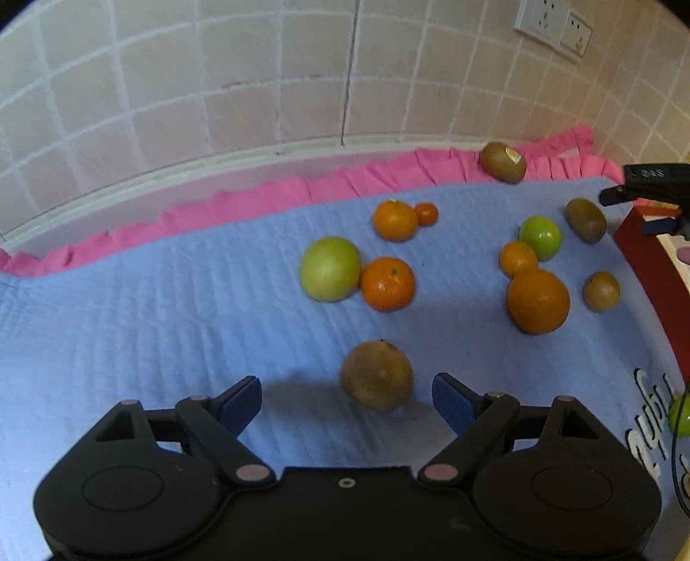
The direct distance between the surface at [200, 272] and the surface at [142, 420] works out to 18.6 centimetres.
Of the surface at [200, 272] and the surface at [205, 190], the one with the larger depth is the surface at [205, 190].
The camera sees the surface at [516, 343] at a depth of 24.2 centimetres.
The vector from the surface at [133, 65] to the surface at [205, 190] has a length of 16.0 centimetres.
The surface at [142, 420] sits 7.5 centimetres from the camera.
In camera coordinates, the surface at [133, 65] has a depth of 17.5 centimetres.
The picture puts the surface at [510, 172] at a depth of 36.0 centimetres.
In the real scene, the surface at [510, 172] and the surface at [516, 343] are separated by 24.8 centimetres, point to point.
